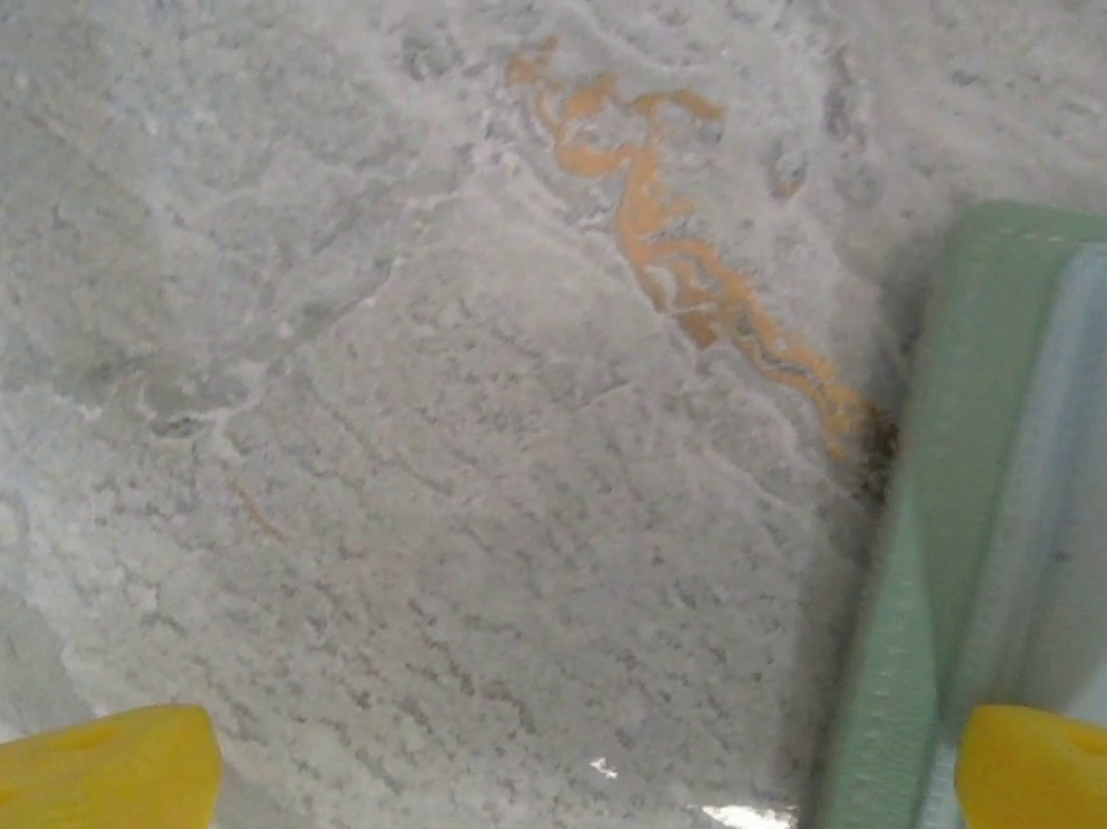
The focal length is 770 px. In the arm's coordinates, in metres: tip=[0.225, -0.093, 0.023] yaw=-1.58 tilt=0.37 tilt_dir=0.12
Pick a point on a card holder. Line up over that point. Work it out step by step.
Card holder: pixel (917, 581)
Where the gripper would land: (589, 709)
Gap right in the image ≈ 0.041 m
Gap up in the image ≈ 0.020 m
Image right, in the arm's axes = (cos(yaw), sin(yaw)) = (cos(-1.58), sin(-1.58)) = (-0.009, -1.000)
Image up, in the arm's axes = (-sin(yaw), cos(yaw)) = (1.000, -0.009)
Move = gap right × image right + gap up × image up = 0.041 × (-0.009, -1.000) + 0.020 × (1.000, -0.009) = (0.020, -0.041) m
Goal = tip + move = (0.225, -0.093) + (0.020, -0.041) = (0.245, -0.134) m
Distance to move = √(0.020² + (-0.041)²) = 0.046 m
Lined up already (within 0.02 m)? 0.046 ≥ 0.02, so no
